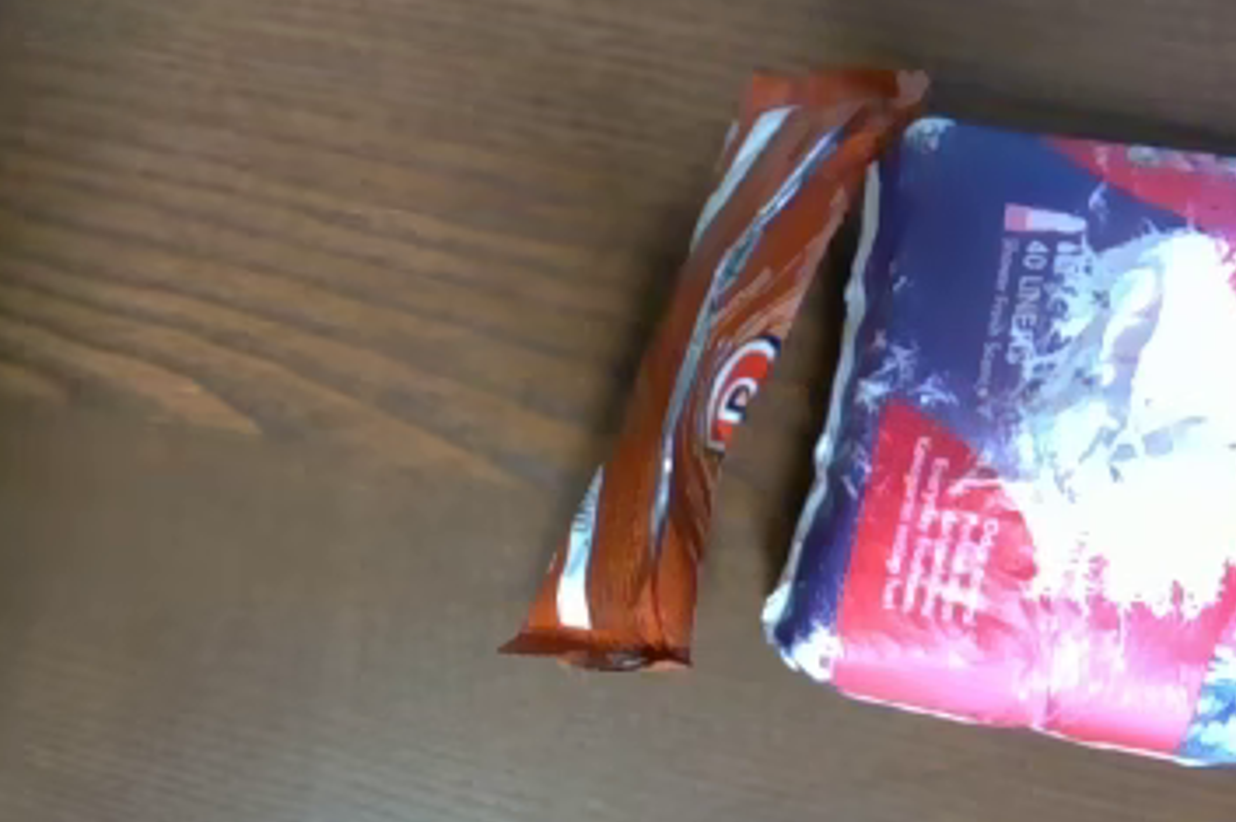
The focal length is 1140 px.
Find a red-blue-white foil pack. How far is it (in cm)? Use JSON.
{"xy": [1122, 456], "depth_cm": 23.9}
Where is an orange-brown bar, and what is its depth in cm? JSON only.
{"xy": [607, 613], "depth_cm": 26.8}
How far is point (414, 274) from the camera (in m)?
0.327
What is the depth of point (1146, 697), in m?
0.240
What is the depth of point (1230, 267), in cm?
24.1
